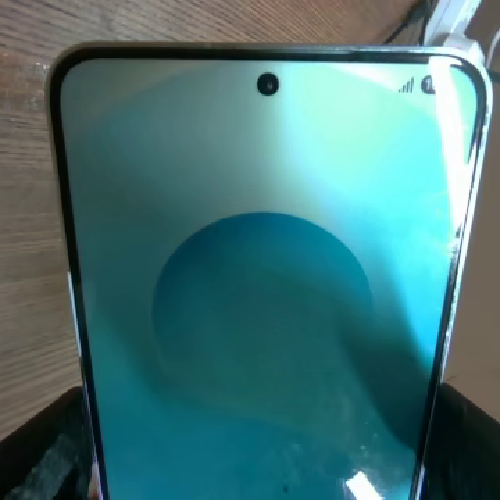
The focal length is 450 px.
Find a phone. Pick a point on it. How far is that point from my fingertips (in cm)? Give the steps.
Where the fingertips would meet: at (255, 410), depth ≈ 9.5 cm
Phone: at (268, 165), depth ≈ 7.5 cm
Forward = object depth − fingertip depth = 7.5 − 9.5 = -2.0 cm
Right of the fingertips ≈ 0.2 cm
Down from the fingertips ≈ -4.8 cm
Straight-line distance = √(forward² + right² + down²) = √((-2.0)² + 0.2² + (-4.8)²) = 5.2 cm
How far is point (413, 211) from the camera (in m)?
0.076
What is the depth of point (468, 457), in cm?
7.7
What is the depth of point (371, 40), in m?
0.340
